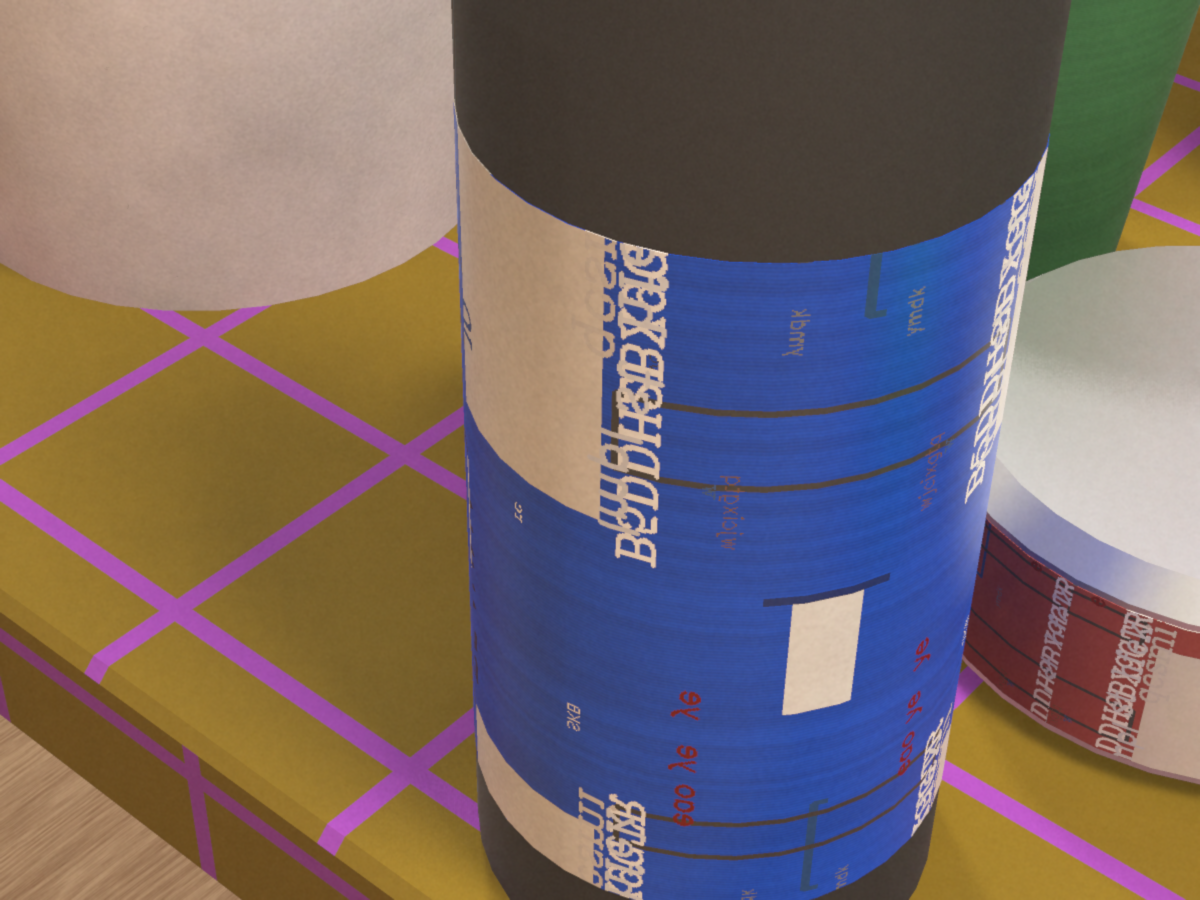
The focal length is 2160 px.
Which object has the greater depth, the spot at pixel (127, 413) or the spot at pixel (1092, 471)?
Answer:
spot at pixel (127, 413)
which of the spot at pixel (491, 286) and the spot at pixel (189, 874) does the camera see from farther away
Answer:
spot at pixel (189, 874)
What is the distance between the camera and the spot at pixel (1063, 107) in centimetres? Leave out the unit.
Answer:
33.1
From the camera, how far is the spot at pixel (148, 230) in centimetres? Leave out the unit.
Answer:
35.3
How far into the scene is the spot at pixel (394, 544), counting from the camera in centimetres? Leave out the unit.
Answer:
32.2
